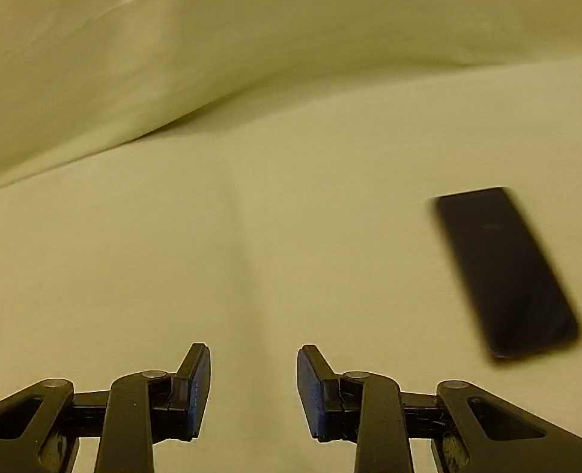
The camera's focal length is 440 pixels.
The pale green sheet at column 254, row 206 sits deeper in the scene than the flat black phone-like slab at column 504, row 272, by 12.6 centimeters.
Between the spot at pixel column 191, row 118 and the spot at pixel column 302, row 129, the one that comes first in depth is the spot at pixel column 302, row 129.
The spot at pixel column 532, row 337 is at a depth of 27.2 centimeters.
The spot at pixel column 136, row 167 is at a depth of 54.5 centimeters.
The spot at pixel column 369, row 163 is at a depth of 46.6 centimeters.
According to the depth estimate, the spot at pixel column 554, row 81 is 58.0 centimeters from the camera.
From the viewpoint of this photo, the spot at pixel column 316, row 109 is 58.2 centimeters away.
